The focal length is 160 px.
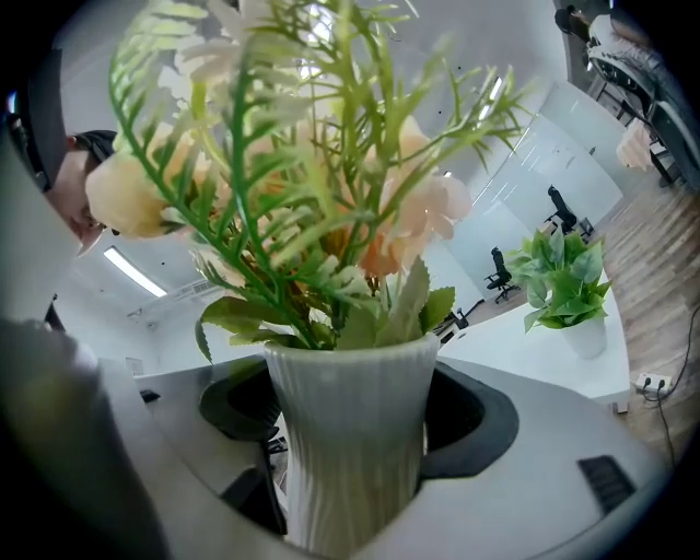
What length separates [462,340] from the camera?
813 mm

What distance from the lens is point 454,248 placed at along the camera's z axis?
4.683 metres

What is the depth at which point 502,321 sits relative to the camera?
63.3 centimetres

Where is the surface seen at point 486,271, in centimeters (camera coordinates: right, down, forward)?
(382.4, -13.8, 390.6)

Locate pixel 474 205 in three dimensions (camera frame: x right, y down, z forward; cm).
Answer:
(329.9, -191.7, 361.6)

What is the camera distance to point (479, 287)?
4238 mm

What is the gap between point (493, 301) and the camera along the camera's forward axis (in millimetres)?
3505

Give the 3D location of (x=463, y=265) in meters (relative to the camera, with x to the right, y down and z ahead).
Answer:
(3.503, -0.357, 4.568)

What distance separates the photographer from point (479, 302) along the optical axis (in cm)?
415.5

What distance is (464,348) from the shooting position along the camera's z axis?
697mm

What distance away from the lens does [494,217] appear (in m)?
3.227

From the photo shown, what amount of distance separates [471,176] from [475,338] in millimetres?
4645

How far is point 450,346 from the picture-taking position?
0.871m
